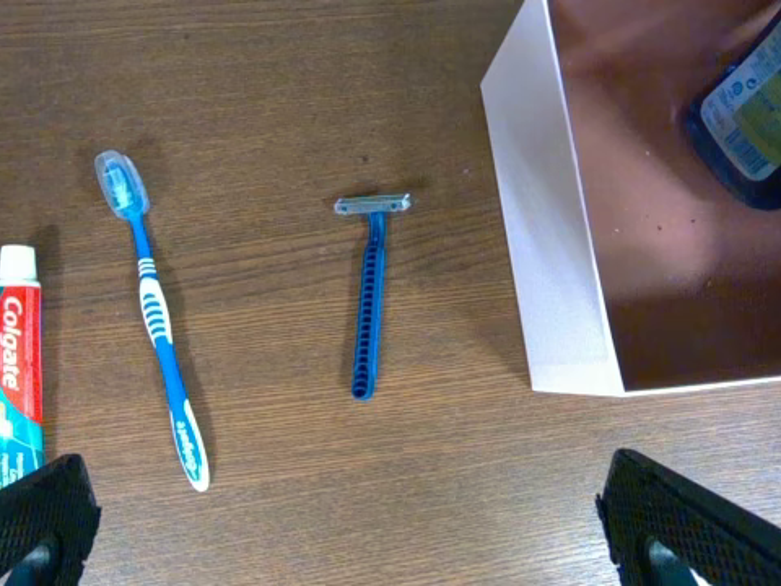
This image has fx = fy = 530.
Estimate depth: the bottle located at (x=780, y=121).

26.4 centimeters.

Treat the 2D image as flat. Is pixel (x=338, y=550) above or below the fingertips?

Below.

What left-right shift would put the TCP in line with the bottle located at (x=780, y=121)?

Right 21.6 centimeters.

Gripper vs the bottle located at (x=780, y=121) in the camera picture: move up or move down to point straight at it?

Up.

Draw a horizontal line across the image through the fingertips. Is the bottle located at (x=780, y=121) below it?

No.

